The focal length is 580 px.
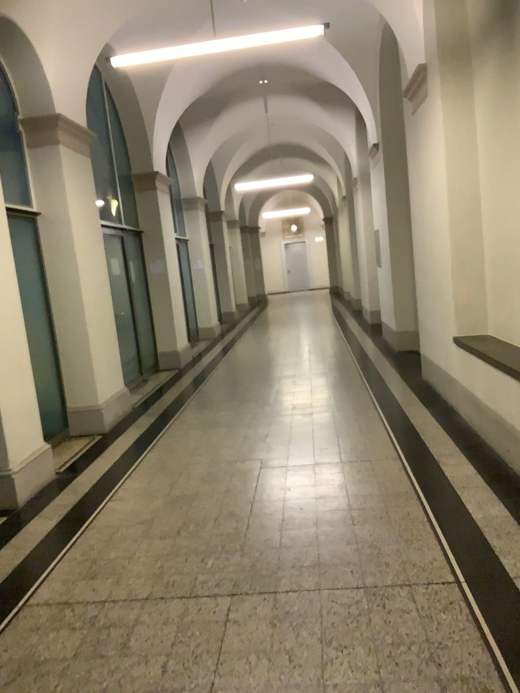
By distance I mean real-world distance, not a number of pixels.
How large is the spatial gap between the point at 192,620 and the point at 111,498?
5.30 ft

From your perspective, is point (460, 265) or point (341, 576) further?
point (460, 265)

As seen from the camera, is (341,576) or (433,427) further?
(433,427)

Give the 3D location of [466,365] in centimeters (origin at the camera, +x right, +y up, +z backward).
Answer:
(163, -21, -457)

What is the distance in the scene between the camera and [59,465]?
184 inches

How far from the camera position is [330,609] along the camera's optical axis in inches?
97.0

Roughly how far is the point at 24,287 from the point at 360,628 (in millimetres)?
3497

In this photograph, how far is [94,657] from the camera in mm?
2312

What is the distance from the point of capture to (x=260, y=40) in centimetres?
396

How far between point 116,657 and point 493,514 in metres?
2.04

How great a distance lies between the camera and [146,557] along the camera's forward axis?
10.0 feet

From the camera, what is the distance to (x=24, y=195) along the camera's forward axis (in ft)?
15.1

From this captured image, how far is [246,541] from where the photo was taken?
3123 mm

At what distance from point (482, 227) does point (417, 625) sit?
340 centimetres

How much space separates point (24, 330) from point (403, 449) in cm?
299

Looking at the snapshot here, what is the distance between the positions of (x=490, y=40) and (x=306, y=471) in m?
3.26

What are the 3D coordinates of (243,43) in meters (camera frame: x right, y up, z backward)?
(-0.10, 2.02, -3.97)

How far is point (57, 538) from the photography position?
3.41 meters

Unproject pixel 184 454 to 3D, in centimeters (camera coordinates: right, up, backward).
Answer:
(-61, -94, -472)

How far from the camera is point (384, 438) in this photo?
15.0 feet
